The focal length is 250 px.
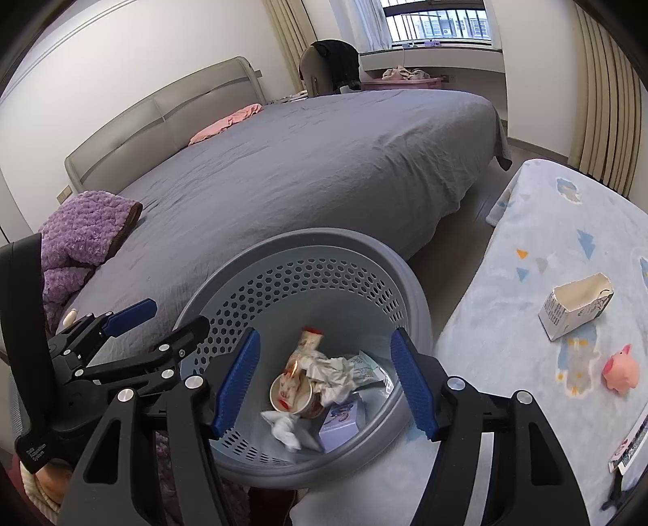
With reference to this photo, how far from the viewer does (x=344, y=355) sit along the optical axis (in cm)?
41.9

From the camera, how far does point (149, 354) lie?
0.111 metres

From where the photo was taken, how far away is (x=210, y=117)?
1642 mm

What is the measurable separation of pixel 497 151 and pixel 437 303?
721mm

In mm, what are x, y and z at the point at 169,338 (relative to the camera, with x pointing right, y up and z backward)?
(-99, -39, -132)

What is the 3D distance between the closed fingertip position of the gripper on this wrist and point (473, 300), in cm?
14.3

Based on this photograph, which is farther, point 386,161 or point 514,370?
point 386,161

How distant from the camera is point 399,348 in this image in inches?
4.21

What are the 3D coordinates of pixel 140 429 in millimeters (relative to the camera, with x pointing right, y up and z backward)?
(-63, -52, -55)

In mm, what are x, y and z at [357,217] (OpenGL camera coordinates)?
(54, 101, -419)

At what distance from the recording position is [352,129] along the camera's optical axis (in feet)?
1.711

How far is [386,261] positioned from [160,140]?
7.305 ft

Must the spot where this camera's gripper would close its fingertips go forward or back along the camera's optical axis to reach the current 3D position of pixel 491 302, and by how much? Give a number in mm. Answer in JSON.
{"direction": "forward", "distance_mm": 54}

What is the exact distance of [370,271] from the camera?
0.855ft

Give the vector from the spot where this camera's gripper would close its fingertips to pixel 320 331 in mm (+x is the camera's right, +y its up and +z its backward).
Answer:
(-10, -49, -250)

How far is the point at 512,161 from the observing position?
44.49 inches

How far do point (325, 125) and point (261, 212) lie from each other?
429 millimetres

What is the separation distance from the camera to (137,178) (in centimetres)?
151.7

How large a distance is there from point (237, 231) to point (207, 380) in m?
0.295

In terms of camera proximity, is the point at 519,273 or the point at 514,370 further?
the point at 519,273

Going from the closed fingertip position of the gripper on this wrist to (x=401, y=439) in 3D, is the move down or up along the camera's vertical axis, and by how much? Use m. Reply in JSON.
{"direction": "down", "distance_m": 0.073}

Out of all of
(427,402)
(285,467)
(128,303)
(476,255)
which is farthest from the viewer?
(476,255)

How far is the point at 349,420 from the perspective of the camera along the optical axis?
24.7 cm

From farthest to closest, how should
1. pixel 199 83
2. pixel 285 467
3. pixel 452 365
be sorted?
pixel 199 83
pixel 452 365
pixel 285 467

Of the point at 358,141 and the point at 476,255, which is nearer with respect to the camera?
the point at 358,141

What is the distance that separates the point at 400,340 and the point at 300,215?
0.292m

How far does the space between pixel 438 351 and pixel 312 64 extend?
6.575 ft
